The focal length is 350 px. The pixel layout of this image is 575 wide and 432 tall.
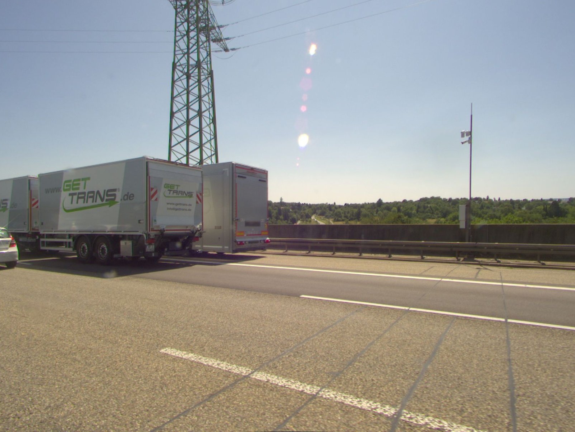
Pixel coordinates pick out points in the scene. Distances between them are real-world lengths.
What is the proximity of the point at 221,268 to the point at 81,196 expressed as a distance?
642 centimetres

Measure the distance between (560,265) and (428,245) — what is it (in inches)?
168

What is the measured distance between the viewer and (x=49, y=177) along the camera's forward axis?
15014mm

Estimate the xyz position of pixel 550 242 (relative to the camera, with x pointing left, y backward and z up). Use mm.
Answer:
(-9756, -13094, -960)

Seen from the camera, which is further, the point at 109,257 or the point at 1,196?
the point at 1,196

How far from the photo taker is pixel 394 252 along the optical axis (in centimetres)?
1607

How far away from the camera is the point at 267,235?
52.9ft

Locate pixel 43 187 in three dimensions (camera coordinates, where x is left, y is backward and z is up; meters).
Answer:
(10.67, -15.43, 1.21)

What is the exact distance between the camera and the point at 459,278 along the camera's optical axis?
9.93 metres

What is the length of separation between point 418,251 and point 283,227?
7137mm

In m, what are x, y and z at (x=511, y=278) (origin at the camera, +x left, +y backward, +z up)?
(-6.34, -9.93, -1.70)

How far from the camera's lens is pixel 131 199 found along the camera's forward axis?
1197cm

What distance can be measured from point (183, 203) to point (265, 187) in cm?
428

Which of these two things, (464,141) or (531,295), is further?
(464,141)

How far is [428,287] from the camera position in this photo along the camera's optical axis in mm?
8475

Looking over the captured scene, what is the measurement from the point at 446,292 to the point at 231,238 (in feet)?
30.2

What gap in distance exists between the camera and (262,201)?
15735 millimetres

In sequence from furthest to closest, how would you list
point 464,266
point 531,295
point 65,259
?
point 65,259, point 464,266, point 531,295

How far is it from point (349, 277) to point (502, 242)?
762cm

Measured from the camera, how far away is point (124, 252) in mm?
12492

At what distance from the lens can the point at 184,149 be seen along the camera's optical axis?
5922cm

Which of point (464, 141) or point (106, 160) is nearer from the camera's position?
point (106, 160)

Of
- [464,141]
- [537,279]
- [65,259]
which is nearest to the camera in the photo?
[537,279]
